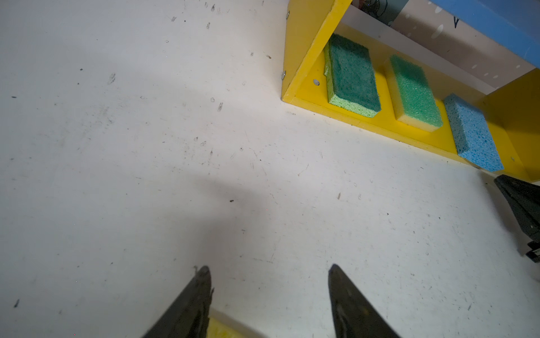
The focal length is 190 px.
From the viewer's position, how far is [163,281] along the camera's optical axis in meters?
0.133

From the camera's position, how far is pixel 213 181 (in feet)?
0.559

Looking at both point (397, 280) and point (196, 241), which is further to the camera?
point (397, 280)

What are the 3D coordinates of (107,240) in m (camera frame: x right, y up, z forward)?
(-0.112, -0.049, 0.131)

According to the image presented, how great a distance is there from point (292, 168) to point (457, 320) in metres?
0.231

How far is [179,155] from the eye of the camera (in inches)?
6.66

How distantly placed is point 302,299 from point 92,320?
14.3 centimetres

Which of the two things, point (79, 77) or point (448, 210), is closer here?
point (79, 77)

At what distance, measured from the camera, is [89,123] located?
15.5 centimetres

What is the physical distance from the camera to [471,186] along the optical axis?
0.990ft

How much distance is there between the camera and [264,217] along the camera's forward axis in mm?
174

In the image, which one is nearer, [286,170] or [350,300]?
[350,300]

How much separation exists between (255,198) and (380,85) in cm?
26.9

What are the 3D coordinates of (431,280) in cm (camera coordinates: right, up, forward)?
(18.0, -11.9, 20.9)

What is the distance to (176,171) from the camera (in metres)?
0.163

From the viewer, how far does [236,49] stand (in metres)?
0.243

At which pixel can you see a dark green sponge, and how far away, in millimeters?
(352,76), 249 millimeters

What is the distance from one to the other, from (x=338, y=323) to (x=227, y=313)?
90 mm
